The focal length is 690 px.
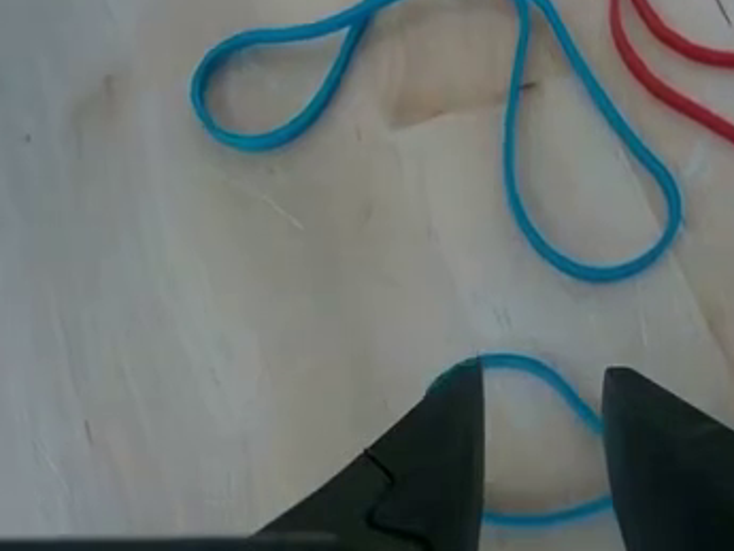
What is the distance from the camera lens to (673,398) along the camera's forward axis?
87 mm

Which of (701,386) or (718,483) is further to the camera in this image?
(701,386)

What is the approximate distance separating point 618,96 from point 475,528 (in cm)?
9.3

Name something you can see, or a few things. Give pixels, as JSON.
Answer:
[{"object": "blue band", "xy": [528, 428]}]

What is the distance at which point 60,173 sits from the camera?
0.154 metres

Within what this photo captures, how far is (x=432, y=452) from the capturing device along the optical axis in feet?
0.245

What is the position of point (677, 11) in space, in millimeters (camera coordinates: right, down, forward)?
(67, -58, 141)

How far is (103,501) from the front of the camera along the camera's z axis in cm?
13.3

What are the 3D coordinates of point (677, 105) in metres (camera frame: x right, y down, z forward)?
(0.064, -0.035, 0.133)

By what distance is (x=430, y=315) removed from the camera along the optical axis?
13.2cm

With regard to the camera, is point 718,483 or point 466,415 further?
point 466,415

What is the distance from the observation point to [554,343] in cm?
12.6

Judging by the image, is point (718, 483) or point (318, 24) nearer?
point (718, 483)

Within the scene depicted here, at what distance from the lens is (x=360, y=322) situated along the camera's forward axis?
0.438 feet

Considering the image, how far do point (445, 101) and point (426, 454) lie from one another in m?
0.090

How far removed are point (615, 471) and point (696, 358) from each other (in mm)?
40

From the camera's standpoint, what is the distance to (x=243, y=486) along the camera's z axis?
0.423ft

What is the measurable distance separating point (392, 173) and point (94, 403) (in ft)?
0.234
